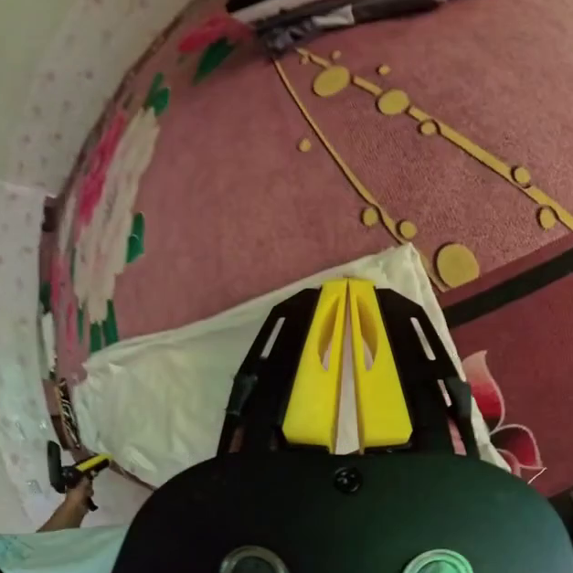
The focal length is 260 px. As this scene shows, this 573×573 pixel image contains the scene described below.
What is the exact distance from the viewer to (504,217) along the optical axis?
179mm

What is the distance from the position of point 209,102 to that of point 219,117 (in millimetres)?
95

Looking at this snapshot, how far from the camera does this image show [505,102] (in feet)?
0.558

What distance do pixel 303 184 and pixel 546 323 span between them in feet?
1.033

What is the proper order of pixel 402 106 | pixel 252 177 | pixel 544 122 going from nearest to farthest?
pixel 544 122 < pixel 402 106 < pixel 252 177

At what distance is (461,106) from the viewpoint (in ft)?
0.661

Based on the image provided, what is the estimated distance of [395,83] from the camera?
0.822 feet

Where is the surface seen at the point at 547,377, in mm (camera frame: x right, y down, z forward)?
(236, 89, 146)

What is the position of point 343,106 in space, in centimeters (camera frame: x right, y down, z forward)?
(6.5, -24.3, 29.3)

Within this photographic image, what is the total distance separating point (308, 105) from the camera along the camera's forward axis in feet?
1.075

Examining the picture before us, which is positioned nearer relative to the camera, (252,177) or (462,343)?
(462,343)

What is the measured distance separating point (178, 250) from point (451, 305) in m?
0.445

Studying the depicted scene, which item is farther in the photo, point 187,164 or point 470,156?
point 187,164

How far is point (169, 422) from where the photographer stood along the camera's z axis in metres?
0.431

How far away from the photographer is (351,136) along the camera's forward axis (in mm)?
281

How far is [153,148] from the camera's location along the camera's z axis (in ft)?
2.093

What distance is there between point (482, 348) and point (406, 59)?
0.378 meters

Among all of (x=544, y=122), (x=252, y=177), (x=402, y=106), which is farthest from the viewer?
(x=252, y=177)

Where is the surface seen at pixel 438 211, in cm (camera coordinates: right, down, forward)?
(14.7, -7.6, 21.8)

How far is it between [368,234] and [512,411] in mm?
238

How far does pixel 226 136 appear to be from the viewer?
1.411ft

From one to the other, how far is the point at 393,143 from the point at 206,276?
1.068 feet

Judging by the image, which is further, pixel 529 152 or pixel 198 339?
pixel 198 339
